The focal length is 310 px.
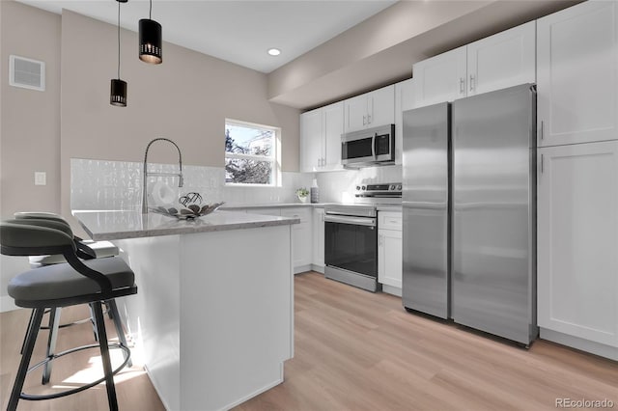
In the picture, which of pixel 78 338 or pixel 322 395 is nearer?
pixel 322 395

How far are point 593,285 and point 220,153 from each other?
3745 mm

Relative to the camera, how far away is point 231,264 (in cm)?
148

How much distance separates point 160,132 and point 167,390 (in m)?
2.81

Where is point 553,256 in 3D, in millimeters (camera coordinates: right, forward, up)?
(1708, 2176, -354)

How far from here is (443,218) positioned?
8.41ft

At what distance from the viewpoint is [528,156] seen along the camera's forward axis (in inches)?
83.8

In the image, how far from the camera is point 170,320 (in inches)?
55.9

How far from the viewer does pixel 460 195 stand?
2.46 metres

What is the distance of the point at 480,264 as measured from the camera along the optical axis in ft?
7.73

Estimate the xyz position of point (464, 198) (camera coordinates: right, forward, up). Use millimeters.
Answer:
(1217, 2434, 57)

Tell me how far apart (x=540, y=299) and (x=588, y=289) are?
29cm

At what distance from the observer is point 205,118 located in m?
3.83

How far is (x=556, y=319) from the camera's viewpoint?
7.09 feet

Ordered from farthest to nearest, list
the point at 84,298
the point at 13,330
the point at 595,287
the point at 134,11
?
the point at 134,11, the point at 13,330, the point at 595,287, the point at 84,298

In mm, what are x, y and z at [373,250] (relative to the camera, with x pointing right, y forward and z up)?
(694, 3369, -485)

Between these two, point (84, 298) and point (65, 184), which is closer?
point (84, 298)

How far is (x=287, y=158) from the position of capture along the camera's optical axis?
4.66 m

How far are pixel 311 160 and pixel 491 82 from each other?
258 cm

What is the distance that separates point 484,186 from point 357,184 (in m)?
2.04

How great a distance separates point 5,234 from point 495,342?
2814 mm

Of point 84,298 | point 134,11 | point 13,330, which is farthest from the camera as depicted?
point 134,11

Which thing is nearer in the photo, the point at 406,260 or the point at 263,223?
the point at 263,223
